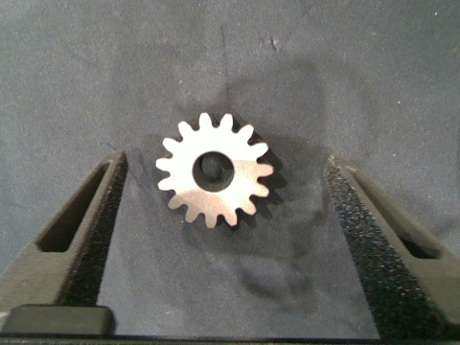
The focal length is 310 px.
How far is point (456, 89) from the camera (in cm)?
12.2
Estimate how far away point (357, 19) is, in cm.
12.1
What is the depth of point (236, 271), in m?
0.144
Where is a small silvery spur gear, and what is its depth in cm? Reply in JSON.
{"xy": [212, 195], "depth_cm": 11.5}
